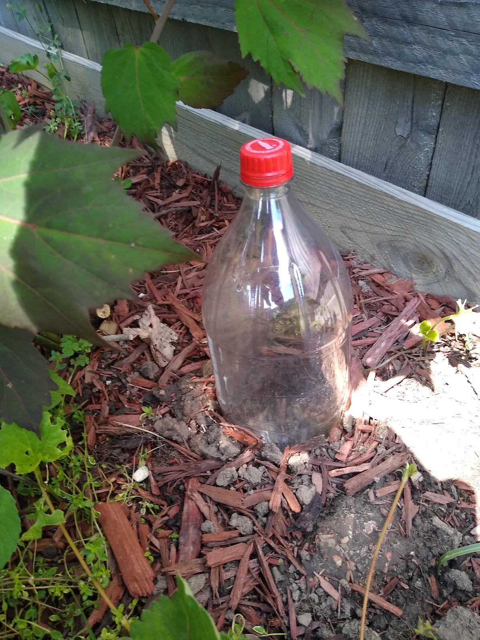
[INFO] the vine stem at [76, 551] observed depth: 434 millimetres
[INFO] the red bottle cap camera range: 394 millimetres
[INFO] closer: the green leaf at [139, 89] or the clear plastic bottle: The green leaf
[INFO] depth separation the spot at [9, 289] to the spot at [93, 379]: 225 millimetres
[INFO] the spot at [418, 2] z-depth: 457 millimetres
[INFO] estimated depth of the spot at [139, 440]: 493 millimetres
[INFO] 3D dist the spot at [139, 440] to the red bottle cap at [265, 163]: 213 millimetres
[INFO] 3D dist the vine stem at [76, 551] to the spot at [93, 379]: 134 millimetres
